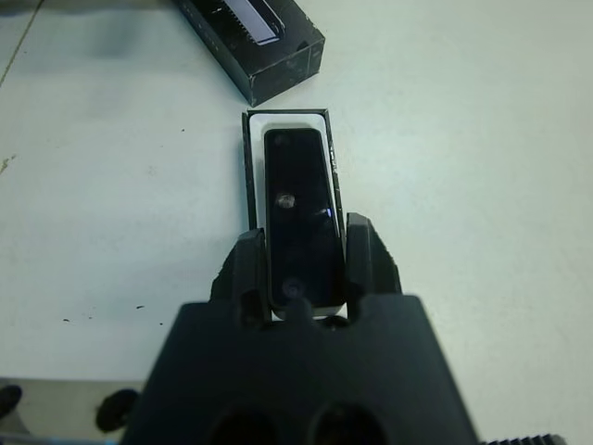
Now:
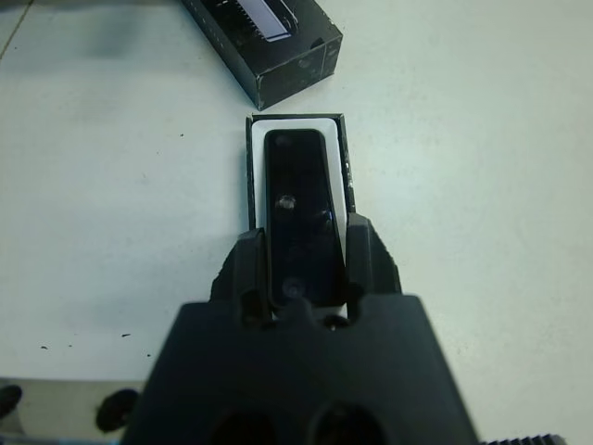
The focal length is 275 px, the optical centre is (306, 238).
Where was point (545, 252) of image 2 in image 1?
[509, 229]
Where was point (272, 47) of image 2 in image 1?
[263, 50]
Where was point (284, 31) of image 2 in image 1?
[273, 36]
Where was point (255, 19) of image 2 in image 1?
[246, 24]
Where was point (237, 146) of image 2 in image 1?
[234, 139]
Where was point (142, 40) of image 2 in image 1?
[142, 43]
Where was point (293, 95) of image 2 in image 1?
[282, 92]
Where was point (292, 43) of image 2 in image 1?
[280, 46]
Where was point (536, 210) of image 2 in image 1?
[501, 193]
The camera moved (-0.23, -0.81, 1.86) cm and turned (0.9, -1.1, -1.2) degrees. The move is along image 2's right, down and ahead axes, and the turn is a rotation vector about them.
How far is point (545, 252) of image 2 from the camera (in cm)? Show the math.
Match in image 1: (509, 229)
Lens distortion: small
Corrected for the turn = (509, 229) rotated by (-0.9, 1.1, 1.2) degrees = (517, 238)
Disparity in x = 517 - 545 = -28 px
Pixels from centre = 517 - 306 = 211 px
Depth = (focal length · move right - pixels from centre · move ahead) / disparity = (275 · (-0.23) - 211 · 1.86) / (-28) = (-63.25 - 392.46) / (-28) = -455.71 / (-28) = 16.3 cm
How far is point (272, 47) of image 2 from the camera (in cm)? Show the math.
Match in image 1: (263, 50)
Lens distortion: small
Corrected for the turn = (263, 50) rotated by (-0.9, 1.1, 1.2) degrees = (273, 56)
Disparity in y = 56 - 47 = 9 px, too small to triangulate
Estimated depth ≈ 14.0 cm
